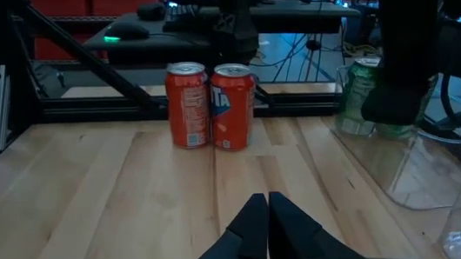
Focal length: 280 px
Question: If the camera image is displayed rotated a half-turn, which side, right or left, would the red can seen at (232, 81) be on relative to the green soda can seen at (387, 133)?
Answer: right

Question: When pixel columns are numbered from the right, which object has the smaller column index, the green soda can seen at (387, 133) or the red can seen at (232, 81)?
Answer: the green soda can

